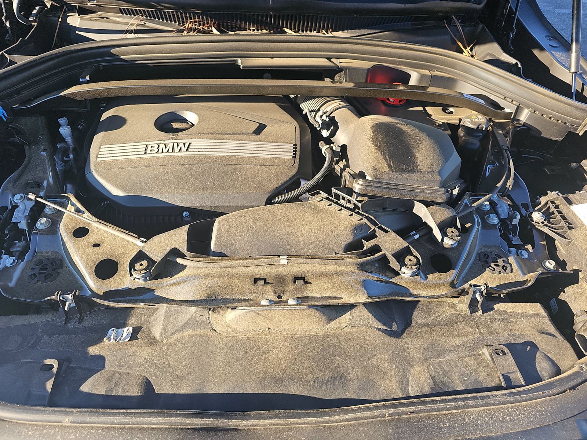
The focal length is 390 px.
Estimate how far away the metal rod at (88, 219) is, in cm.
76.7
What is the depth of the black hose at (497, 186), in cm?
77.8
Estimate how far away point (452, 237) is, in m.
0.68
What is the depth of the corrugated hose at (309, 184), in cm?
85.2
